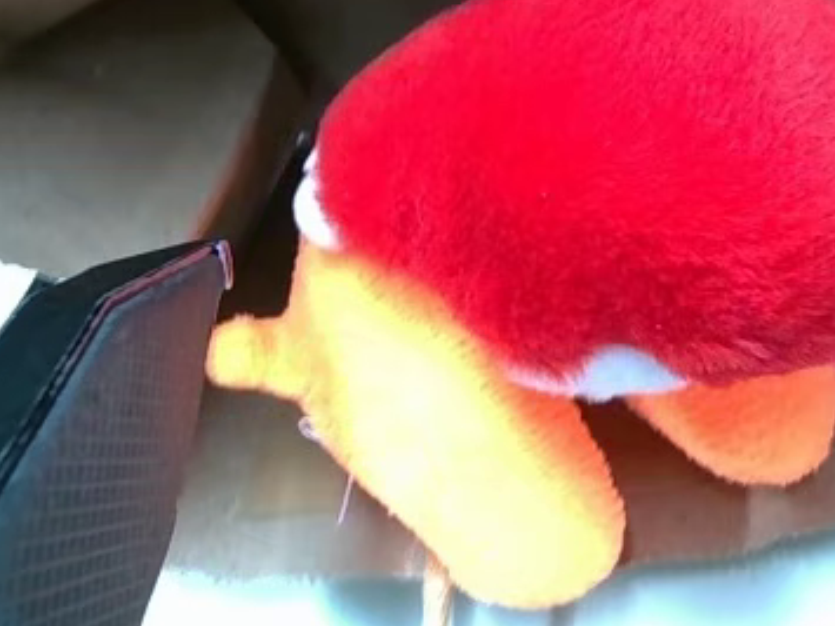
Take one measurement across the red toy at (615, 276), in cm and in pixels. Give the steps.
Physical span ≈ 8.1 cm
Opposite edges: (387, 52), (812, 469)
Apparent span = √((812 - 387)² + (469 - 52)²) = 595 px
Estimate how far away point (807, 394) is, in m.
0.12
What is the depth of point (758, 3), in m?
0.10
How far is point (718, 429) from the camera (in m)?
0.12
